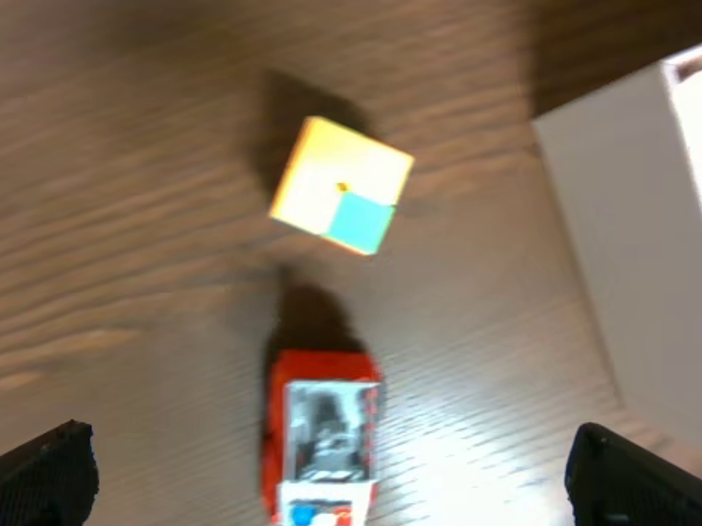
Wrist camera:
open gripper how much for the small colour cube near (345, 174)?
~5.2cm
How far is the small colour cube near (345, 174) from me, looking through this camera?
~22.4cm
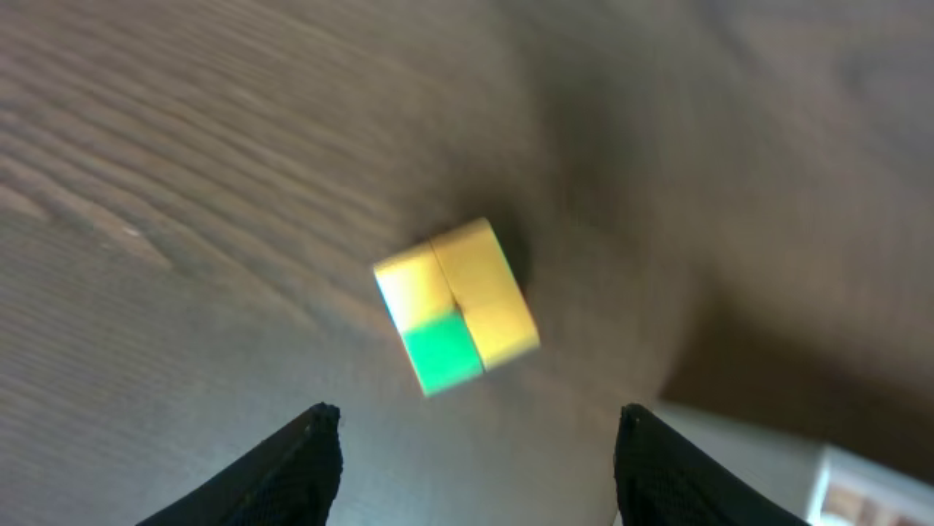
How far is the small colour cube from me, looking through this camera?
~18.2cm
